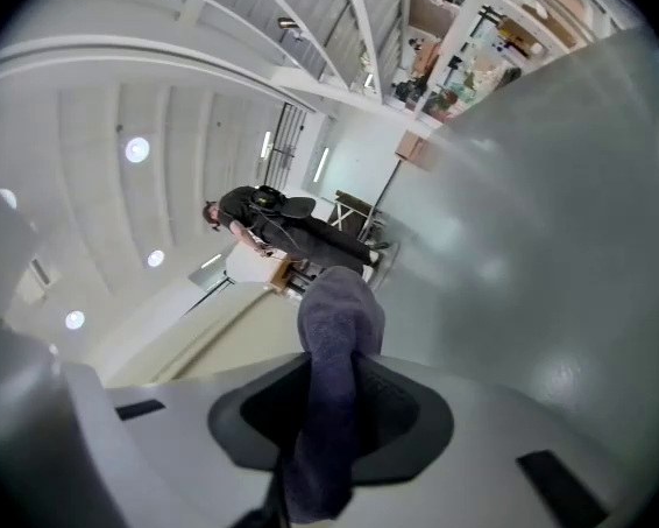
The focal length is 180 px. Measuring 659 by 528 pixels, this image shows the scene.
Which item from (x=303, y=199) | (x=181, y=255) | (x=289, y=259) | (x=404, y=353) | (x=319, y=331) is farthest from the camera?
(x=181, y=255)

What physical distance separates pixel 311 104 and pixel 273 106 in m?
4.25

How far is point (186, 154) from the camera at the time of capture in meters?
3.97

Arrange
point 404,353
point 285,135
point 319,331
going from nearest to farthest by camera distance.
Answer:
point 319,331
point 404,353
point 285,135

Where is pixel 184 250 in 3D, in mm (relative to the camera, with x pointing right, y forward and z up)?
(-5748, 5809, 566)

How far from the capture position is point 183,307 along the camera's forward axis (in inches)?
184.74

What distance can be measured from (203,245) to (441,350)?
8.22m

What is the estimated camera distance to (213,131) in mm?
4251

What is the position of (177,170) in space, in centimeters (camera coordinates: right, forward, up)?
(-464.1, 400.3, 286.2)

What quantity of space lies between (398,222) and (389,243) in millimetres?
211

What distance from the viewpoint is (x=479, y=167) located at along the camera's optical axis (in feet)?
1.58

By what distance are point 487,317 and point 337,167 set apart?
19.477 ft

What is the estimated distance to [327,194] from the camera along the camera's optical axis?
571.4 centimetres

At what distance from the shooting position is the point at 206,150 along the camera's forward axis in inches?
177.93

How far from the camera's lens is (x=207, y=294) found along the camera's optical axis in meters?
5.41

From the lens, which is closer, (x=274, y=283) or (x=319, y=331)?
(x=319, y=331)

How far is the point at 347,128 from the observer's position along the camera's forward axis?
4557 millimetres

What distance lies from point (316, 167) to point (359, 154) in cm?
140.7

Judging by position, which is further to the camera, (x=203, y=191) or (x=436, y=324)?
(x=203, y=191)

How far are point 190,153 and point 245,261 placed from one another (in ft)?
12.81

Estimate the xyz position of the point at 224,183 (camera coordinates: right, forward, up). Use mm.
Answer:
(-4211, 6075, 3224)

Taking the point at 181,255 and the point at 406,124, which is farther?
the point at 181,255

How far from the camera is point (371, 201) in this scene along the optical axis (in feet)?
17.83
